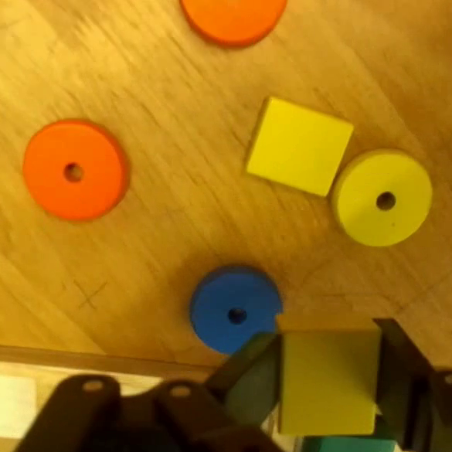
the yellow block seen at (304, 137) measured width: 3.3 cm
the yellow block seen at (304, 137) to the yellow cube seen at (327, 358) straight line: 8.5 cm
